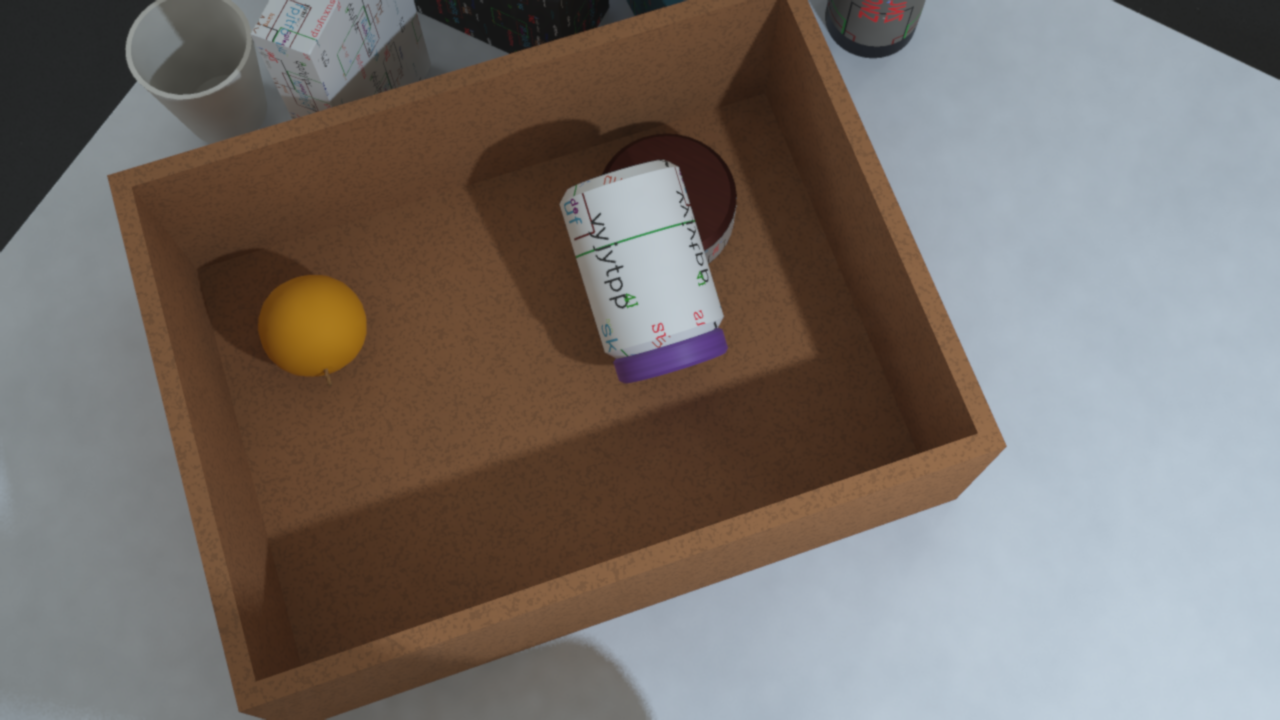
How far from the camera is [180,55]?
86.7cm

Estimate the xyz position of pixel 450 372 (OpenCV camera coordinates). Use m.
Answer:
(-0.115, 0.008, 0.834)

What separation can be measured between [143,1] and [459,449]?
1.201 meters

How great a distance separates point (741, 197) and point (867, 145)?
13.4 centimetres

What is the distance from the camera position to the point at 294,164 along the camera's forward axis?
78.0 cm

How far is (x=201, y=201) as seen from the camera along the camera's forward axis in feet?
2.570

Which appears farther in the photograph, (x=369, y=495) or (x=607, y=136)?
(x=607, y=136)

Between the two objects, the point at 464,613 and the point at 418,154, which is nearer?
the point at 464,613

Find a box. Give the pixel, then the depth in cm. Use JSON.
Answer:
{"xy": [339, 50], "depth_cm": 75.6}

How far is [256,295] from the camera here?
2.789 feet

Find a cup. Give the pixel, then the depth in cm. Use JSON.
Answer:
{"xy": [198, 63], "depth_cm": 88.2}

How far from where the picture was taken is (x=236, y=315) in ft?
2.776

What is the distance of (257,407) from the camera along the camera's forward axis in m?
0.827

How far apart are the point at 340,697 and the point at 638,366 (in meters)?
0.237

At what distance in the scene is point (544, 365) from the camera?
32.89 inches

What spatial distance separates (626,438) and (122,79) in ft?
3.880

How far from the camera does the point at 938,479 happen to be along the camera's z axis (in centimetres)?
72.1

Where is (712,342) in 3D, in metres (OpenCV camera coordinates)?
(0.041, -0.010, 0.768)

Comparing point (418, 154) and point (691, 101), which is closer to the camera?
point (418, 154)
